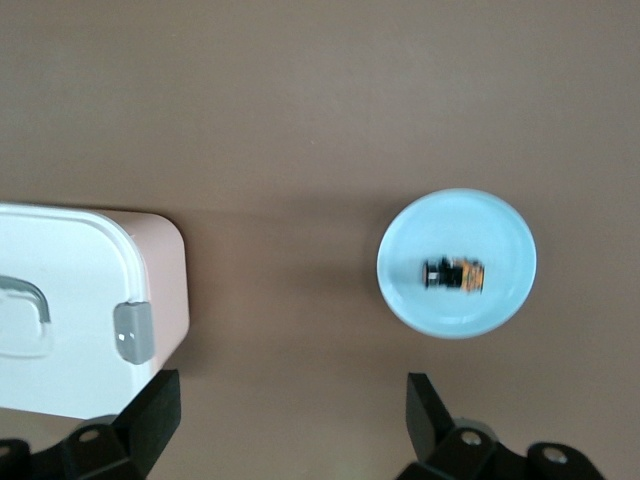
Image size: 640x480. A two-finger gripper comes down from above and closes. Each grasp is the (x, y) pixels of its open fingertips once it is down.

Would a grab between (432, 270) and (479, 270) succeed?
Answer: No

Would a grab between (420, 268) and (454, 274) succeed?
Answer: No

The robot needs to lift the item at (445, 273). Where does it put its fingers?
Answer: [[448, 289], [451, 251]]

